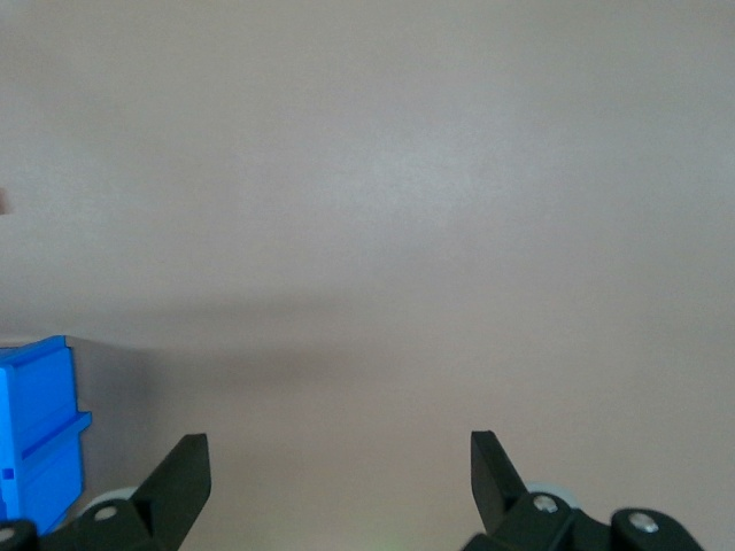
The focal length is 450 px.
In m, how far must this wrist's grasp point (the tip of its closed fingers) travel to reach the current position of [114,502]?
0.076

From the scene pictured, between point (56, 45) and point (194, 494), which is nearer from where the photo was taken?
point (194, 494)

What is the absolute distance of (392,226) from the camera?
2.100ft

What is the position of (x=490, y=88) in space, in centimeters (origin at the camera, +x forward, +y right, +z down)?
(62.4, 17.0, -26.6)

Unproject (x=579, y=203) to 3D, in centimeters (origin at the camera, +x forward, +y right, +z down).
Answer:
(64.7, 30.6, -10.8)

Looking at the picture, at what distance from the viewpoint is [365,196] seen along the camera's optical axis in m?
0.634

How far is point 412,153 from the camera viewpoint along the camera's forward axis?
62.9 centimetres

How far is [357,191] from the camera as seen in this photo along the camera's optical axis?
63.3 centimetres

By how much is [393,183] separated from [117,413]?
1.738 feet

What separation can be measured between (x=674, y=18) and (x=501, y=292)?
45.5cm

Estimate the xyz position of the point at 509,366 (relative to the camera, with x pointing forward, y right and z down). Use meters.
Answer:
(0.670, 0.210, 0.135)

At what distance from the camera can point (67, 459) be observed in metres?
0.613

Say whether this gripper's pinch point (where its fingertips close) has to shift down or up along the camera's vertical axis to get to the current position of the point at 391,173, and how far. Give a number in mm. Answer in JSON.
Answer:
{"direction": "up", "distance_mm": 207}

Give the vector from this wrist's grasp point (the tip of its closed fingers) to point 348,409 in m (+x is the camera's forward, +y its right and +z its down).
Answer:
(0.504, -0.022, 0.139)

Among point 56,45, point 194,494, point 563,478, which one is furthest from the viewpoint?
point 563,478

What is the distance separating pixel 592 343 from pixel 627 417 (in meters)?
0.135

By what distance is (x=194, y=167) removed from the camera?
2.034ft

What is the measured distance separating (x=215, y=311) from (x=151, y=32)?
39.2cm

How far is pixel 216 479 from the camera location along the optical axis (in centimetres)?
67.2

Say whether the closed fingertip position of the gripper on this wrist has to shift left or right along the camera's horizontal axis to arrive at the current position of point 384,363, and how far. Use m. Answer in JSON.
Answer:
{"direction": "right", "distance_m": 0.031}

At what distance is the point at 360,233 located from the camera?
63.9cm

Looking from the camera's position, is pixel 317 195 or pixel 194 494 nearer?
pixel 194 494

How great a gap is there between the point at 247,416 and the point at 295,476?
0.396ft

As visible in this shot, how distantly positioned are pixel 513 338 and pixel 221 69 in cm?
56.8

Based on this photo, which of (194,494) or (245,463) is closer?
(194,494)

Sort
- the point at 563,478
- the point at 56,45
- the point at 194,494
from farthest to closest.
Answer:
the point at 563,478 > the point at 56,45 > the point at 194,494

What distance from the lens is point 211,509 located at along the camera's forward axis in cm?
67.7
